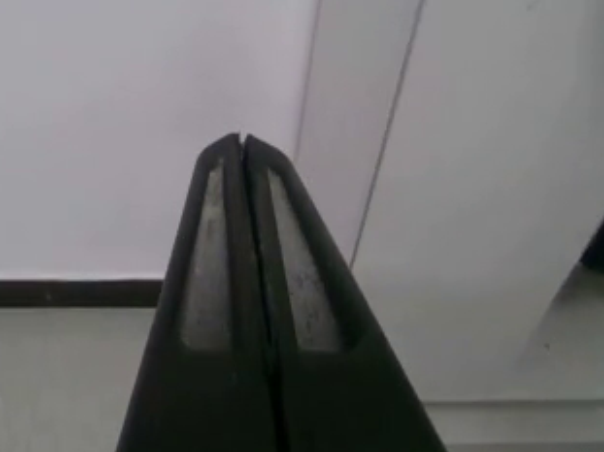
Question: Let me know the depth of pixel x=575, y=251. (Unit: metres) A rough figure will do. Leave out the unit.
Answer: 0.63

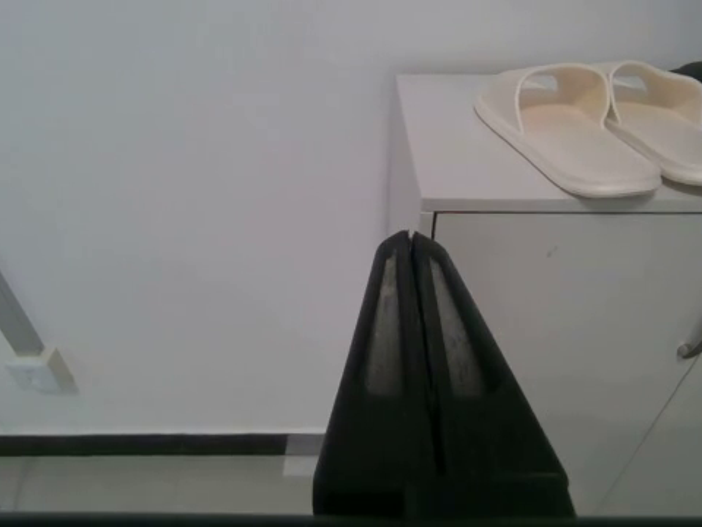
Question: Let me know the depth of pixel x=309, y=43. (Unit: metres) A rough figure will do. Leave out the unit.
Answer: 0.45

